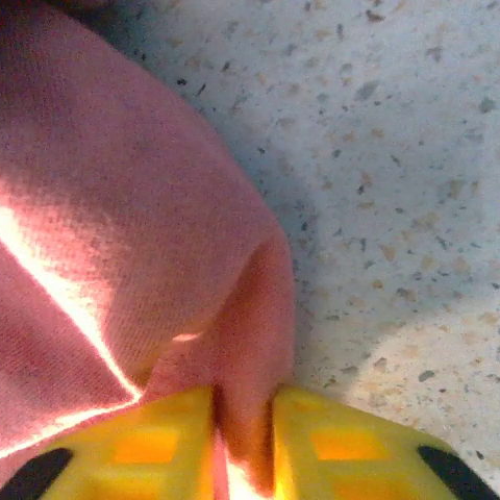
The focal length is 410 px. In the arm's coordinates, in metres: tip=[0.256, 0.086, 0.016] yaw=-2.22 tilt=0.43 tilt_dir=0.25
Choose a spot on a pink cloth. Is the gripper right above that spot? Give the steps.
Pink cloth: pixel (57, 260)
Going straight down, the gripper lands at: (242, 405)
Offset right in the image ≈ -0.026 m
Offset up in the image ≈ 0.038 m
Image right, in the arm's axes = (cos(yaw), sin(yaw)) = (cos(-2.22), sin(-2.22)) = (-0.605, -0.797)
Image up, in the arm's axes = (-sin(yaw), cos(yaw)) = (0.797, -0.605)
Move = offset right × image right + offset up × image up = -0.026 × (-0.605, -0.797) + 0.038 × (0.797, -0.605) = (0.046, -0.002) m
Goal = tip + move = (0.256, 0.086) + (0.046, -0.002) = (0.302, 0.084) m
Length of the move = √(0.046² + (-0.002)²) = 0.046 m
Lined up (within 0.02 m)? 0.046 ≥ 0.02, so no
